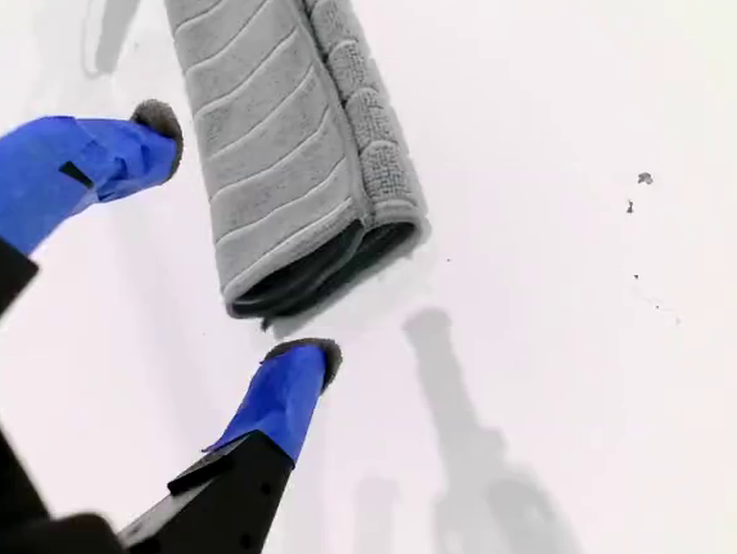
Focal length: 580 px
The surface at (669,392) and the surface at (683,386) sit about 0.4 cm from each other.
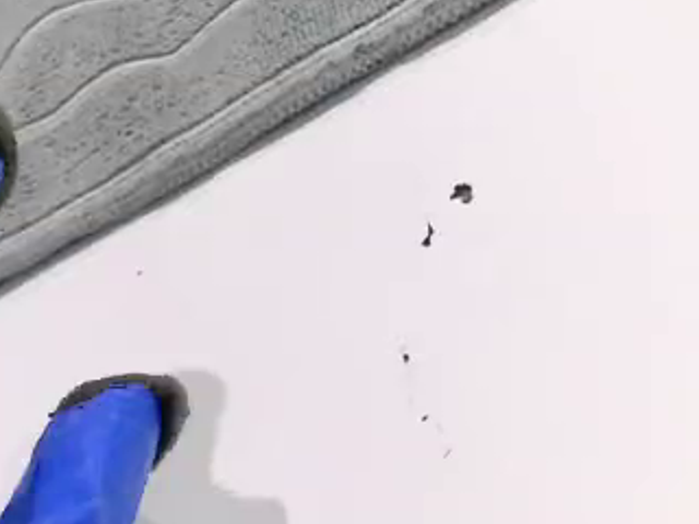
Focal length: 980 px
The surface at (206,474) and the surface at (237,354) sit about 2.1 cm from each other.
